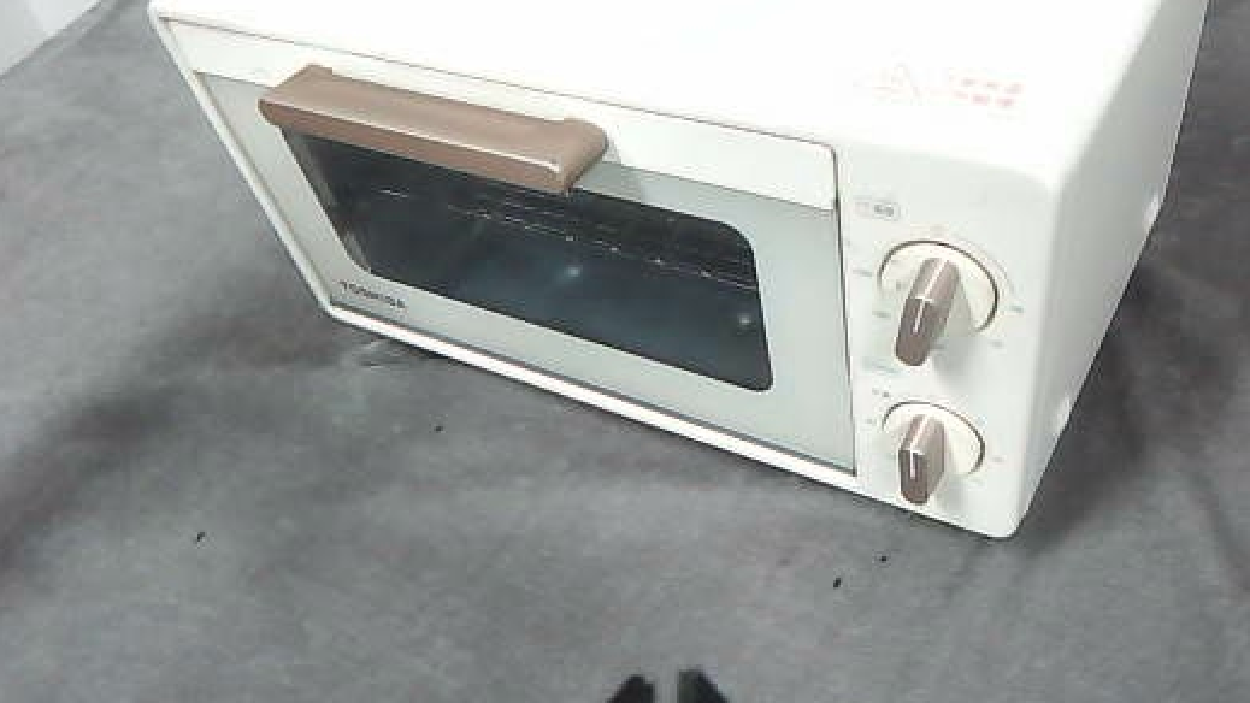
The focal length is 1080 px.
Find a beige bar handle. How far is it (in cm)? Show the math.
Pixel: (466, 138)
Edges: (424, 162), (438, 98)
Span in the image = sqrt((438 - 424)^2 + (162 - 98)^2) = 66 px
Real span: about 2.4 cm
Distance = focal length * real span / span in the image = 1080 * 2.4 / 66 = 39.3 cm
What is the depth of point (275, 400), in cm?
57.5
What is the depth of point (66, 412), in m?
0.595
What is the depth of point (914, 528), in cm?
45.9
